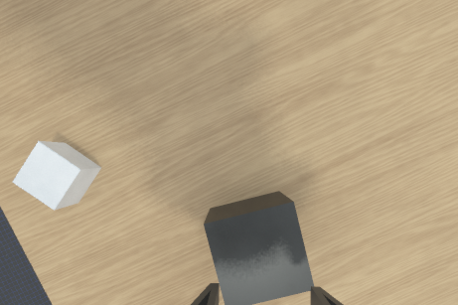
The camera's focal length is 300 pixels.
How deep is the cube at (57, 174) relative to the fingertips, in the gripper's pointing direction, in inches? 2.1 in
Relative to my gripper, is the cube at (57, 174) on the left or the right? left
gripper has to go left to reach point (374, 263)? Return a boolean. false
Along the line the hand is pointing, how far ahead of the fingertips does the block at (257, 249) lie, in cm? 3.7 cm
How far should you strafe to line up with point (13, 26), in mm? left by 189 mm
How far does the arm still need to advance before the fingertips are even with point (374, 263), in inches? 3.8 in
